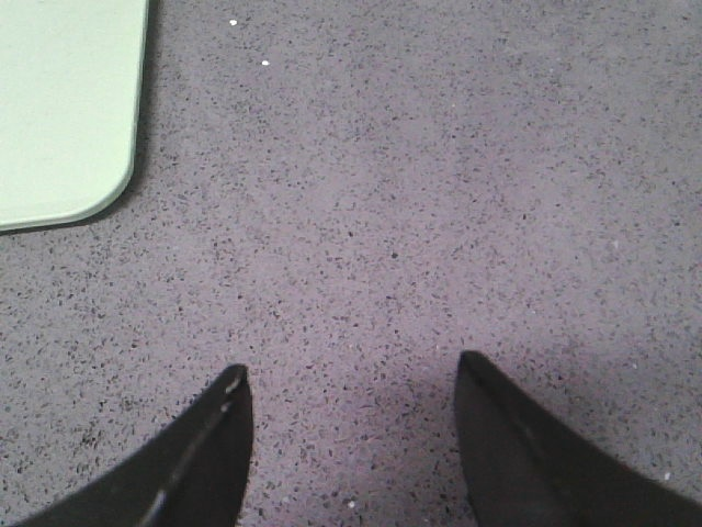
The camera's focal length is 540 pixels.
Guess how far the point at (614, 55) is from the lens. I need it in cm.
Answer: ~34.3 cm
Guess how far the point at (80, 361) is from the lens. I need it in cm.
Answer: ~26.5 cm
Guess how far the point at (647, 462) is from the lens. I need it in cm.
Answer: ~22.9 cm
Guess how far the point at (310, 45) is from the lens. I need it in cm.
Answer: ~36.3 cm
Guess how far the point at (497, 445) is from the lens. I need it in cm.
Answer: ~8.8 cm
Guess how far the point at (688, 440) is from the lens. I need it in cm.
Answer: ~23.2 cm
